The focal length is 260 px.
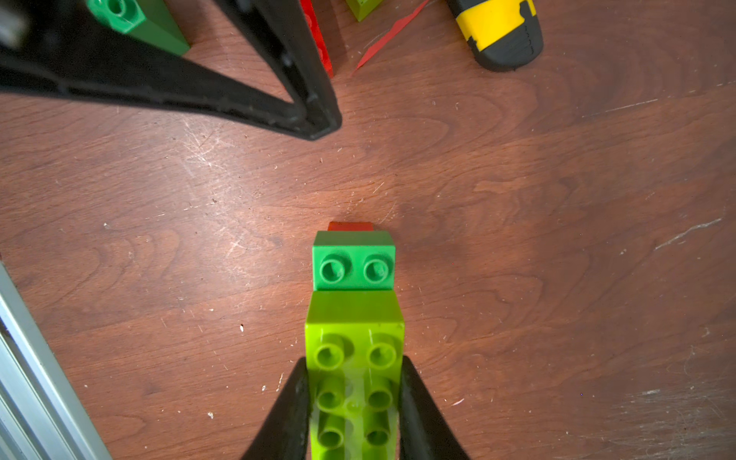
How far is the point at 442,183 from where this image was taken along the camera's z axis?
18.8cm

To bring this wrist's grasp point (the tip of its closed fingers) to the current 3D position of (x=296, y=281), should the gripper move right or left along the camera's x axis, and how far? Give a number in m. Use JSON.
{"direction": "left", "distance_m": 0.047}

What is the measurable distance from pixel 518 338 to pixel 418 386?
0.196m

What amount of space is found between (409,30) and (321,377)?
0.184 meters

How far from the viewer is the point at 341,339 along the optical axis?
8.5cm

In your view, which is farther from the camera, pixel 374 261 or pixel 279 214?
pixel 279 214

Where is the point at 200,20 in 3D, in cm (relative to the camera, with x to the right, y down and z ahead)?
(-9.5, -11.7, 15.8)

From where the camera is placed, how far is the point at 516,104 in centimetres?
17.6

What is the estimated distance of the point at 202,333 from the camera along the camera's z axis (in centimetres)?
21.4

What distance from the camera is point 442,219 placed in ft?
0.641

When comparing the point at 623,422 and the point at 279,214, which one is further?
the point at 623,422

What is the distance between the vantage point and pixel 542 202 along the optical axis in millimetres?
195

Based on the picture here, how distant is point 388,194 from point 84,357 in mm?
281

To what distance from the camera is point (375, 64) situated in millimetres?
167

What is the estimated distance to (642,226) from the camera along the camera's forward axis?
20.2cm

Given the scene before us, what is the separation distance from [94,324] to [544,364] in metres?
0.386

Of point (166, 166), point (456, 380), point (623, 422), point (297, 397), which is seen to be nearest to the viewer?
point (297, 397)

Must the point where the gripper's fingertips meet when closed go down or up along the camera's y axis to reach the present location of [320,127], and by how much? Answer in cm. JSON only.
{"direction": "up", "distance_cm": 8.1}

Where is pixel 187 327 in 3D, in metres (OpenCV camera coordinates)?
(-0.138, 0.078, 0.212)

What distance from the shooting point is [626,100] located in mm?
178

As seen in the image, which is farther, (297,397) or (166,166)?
(166,166)

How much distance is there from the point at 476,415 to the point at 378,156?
244 millimetres

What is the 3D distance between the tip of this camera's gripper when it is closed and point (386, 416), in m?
0.016

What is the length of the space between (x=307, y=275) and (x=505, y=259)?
158mm

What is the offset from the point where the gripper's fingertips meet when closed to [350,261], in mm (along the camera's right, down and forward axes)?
(-3, -38, 4)

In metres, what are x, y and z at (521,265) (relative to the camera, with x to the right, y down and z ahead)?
(0.134, 0.030, 0.207)

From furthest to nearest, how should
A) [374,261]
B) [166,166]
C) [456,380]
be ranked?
[456,380], [166,166], [374,261]
